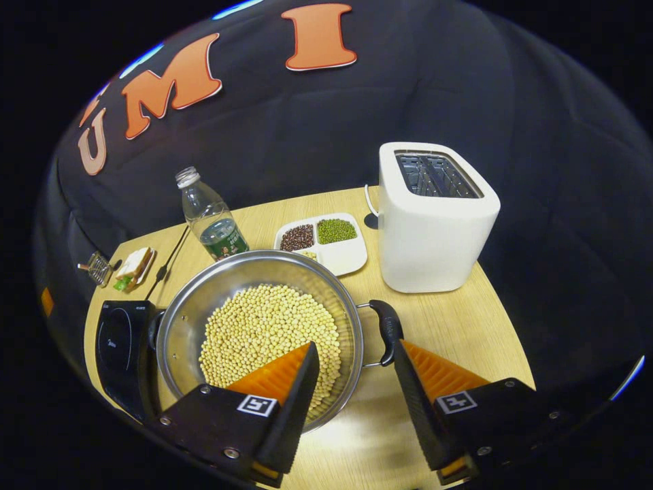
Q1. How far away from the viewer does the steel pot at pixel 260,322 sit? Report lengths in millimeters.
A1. 274 millimeters

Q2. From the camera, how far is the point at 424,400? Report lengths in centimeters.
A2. 6.4 centimeters

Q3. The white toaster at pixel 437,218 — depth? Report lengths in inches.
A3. 6.9 inches

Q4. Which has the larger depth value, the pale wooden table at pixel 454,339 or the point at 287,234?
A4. the point at 287,234

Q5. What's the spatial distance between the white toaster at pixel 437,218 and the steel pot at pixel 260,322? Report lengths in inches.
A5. 10.3 inches

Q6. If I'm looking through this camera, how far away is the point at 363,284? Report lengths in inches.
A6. 11.7 inches

